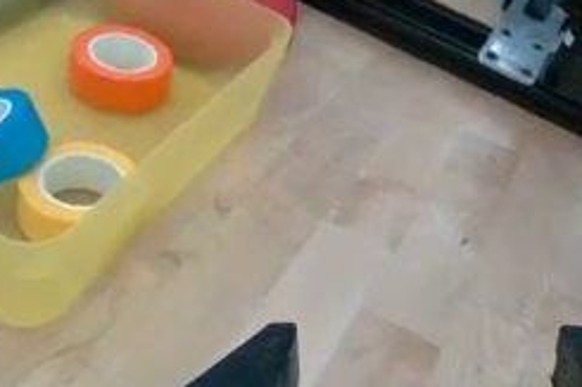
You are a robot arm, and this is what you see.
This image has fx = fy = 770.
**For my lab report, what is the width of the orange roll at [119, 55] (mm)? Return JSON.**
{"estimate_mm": 60}

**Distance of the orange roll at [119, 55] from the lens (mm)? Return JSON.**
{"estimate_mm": 489}

